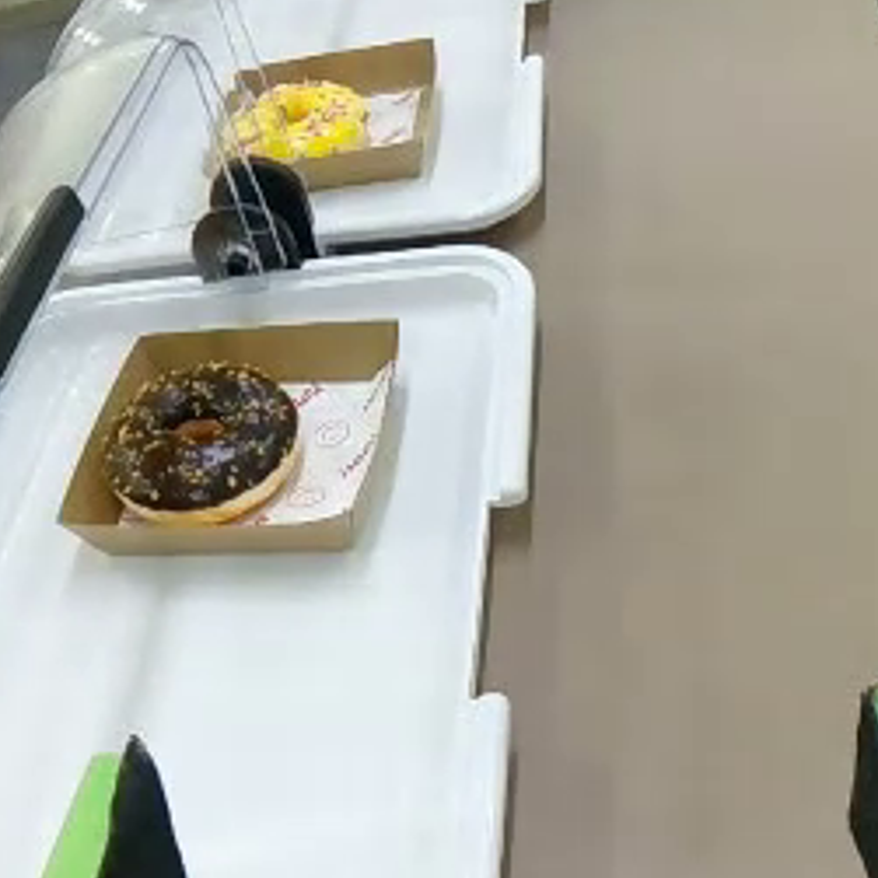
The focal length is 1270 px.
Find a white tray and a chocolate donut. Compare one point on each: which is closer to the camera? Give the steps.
White tray: pixel (309, 711), depth ≈ 48.7 cm
Chocolate donut: pixel (201, 449), depth ≈ 57.2 cm
Compare the depths: 48.7 < 57.2
Closer: white tray
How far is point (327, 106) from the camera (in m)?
0.794
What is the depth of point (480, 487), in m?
0.553
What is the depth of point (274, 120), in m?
0.790
